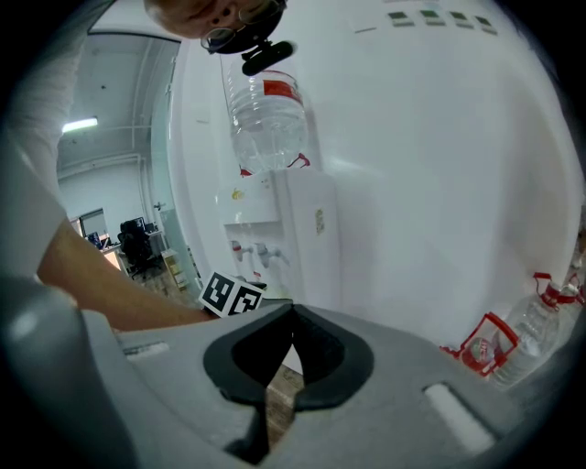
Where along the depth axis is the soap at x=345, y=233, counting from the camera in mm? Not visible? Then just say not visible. not visible
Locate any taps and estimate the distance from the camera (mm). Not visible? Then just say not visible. x=266, y=253, 334 mm
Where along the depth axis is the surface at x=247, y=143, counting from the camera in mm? 329 mm
